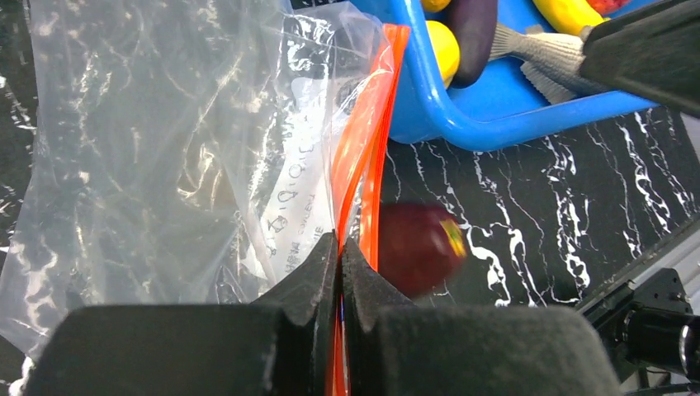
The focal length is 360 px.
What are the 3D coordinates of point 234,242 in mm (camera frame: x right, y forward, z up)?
(-85, 278, -32)

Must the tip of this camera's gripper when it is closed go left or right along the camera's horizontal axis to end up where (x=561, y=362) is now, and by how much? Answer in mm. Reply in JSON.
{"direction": "right", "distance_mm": 21}

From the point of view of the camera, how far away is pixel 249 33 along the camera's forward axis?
0.296 meters

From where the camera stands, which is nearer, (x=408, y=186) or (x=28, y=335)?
(x=28, y=335)

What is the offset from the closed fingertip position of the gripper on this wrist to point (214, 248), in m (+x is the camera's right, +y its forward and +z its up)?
(-0.097, 0.124, -0.018)

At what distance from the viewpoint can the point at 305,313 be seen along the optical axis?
0.074 metres

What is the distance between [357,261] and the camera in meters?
0.114

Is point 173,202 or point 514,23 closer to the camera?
point 173,202

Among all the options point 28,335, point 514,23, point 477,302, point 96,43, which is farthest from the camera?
point 514,23

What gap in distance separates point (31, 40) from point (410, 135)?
0.929ft

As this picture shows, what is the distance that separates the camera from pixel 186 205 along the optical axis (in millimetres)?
270

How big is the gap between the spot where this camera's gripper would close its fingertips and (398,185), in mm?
190

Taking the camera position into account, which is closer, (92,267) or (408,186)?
(92,267)

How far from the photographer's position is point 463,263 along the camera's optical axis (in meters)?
0.343

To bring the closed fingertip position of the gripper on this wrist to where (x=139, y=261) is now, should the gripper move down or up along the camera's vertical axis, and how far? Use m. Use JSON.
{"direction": "down", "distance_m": 0.025}

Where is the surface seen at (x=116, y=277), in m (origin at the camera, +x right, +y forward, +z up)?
(-0.161, 0.251, -0.054)

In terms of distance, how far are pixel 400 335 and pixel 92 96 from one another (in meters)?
0.304

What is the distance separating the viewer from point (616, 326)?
0.390m

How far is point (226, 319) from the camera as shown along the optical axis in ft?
0.109

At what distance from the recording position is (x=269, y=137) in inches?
11.37

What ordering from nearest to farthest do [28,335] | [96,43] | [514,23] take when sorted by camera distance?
1. [28,335]
2. [96,43]
3. [514,23]

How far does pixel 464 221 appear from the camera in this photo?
13.69 inches

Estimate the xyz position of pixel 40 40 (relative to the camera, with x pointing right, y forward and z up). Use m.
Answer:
(-0.214, 0.249, 0.114)

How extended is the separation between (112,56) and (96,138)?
0.063 m

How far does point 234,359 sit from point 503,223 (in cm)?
37.2

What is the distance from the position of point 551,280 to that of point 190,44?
16.21 inches

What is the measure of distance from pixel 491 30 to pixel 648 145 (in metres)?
0.292
